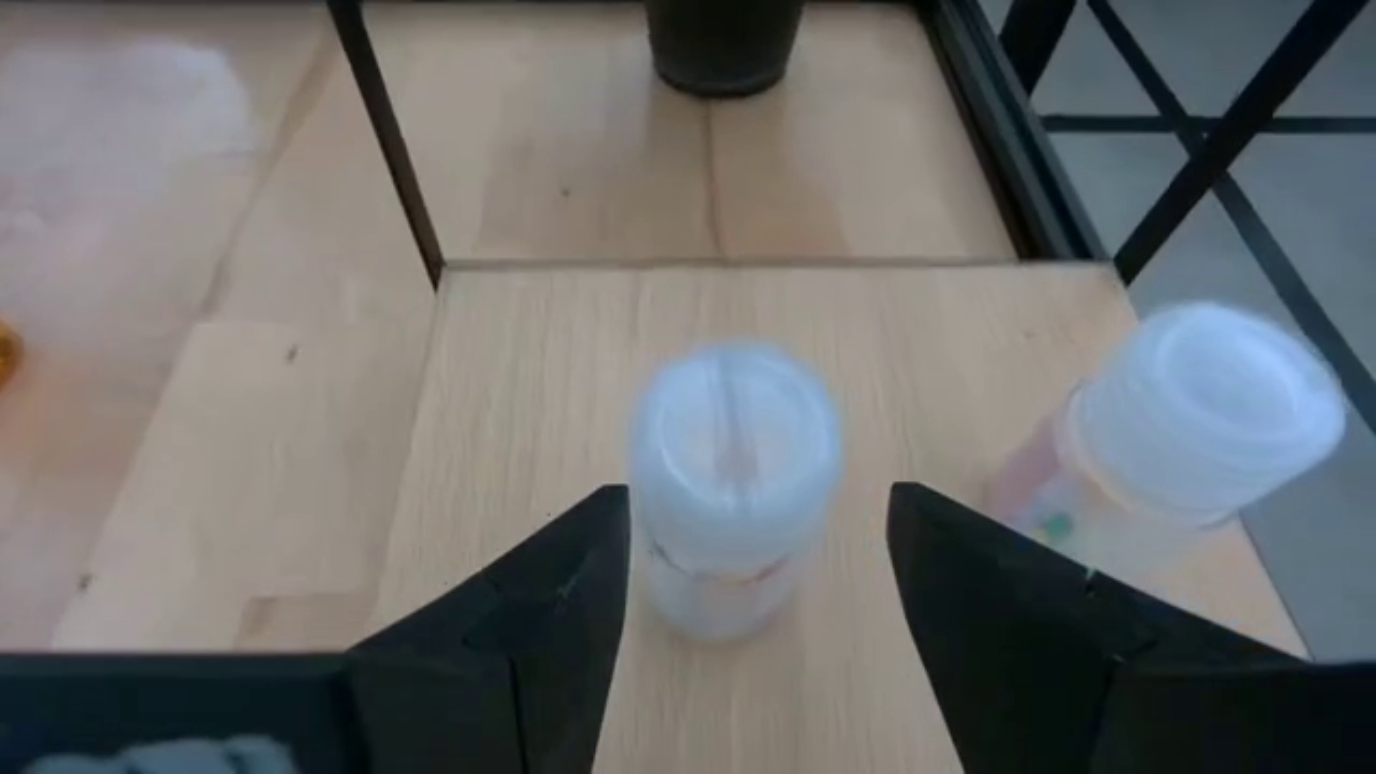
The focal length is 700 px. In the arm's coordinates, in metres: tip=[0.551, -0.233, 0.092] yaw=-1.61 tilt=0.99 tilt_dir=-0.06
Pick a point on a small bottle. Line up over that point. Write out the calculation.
Small bottle: at (1207, 418)
Spot straight below the gripper: (757, 507)
Error right in the picture ~ 0.069 m
Error up in the picture ~ 0.010 m
Picture right, in the arm's axes = (cos(yaw), sin(yaw)) = (cos(-1.61), sin(-1.61)) = (-0.039, -0.999)
Picture up, in the arm's axes = (-sin(yaw), cos(yaw)) = (0.999, -0.039)
Move = error right * picture right + error up * picture up = 0.069 * (-0.039, -0.999) + 0.010 * (0.999, -0.039) = (0.007, -0.069) m
New position = tip + move = (0.551, -0.233) + (0.007, -0.069) = (0.558, -0.302) m
Length of the move = sqrt(0.007**2 + (-0.069)**2) = 0.069 m
Lined up already (within 0.02 m)? 0.069 >= 0.02, so no
